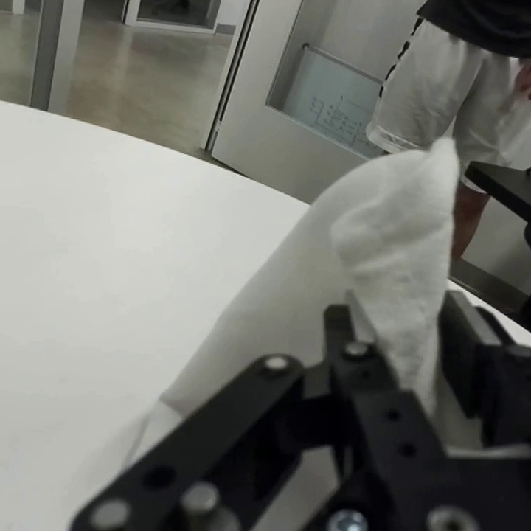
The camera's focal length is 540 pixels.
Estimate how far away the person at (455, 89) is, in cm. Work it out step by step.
Actual span ≈ 39.2 cm
Edge pixels: (398, 55), (525, 132)
Apparent span = √((525 − 398)² + (132 − 55)²) = 149 px
Distance = focal length × actual span ÷ apparent span = 540 × 39.2 ÷ 149 = 142.1 cm
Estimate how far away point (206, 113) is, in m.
2.914
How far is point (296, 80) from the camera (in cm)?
231.0
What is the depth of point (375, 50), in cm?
207.7
